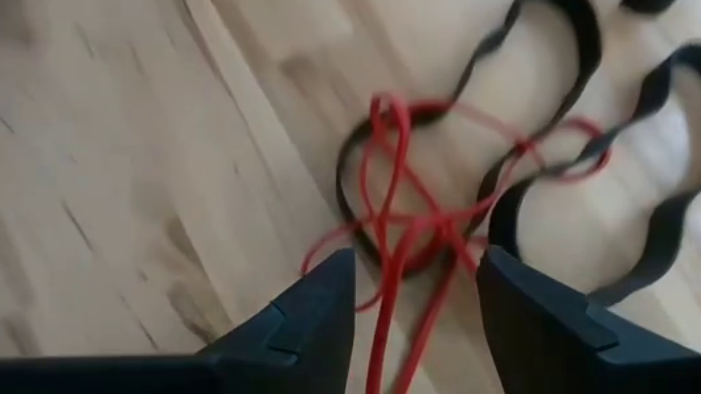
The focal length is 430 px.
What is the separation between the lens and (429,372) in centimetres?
13.4

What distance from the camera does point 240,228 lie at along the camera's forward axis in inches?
5.61

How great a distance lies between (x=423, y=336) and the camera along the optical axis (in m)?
0.136

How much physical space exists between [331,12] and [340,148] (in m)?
0.059

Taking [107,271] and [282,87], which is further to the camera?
[282,87]

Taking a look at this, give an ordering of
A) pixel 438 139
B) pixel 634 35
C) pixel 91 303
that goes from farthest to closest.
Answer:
pixel 634 35 → pixel 438 139 → pixel 91 303

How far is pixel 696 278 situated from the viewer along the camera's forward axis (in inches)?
5.98

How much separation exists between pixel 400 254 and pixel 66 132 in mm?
116

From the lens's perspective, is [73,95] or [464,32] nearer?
[73,95]

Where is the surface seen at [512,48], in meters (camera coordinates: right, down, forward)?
(0.068, -0.063, 0.175)

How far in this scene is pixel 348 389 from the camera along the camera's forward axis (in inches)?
5.15

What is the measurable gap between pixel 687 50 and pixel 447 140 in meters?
0.118

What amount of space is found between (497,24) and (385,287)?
12.2cm

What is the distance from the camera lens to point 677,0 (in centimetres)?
19.4

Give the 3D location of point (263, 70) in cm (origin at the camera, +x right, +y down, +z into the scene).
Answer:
(-3.2, -4.7, 16.0)

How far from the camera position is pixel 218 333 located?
13.2cm

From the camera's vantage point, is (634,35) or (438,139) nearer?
(438,139)

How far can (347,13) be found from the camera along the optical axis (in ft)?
0.563

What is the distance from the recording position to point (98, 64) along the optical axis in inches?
6.10

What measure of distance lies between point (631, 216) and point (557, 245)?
3.5 centimetres

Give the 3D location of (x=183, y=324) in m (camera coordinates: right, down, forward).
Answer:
(-0.050, 0.038, 0.132)

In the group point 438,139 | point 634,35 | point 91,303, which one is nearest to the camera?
point 91,303

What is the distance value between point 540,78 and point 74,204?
0.575 feet
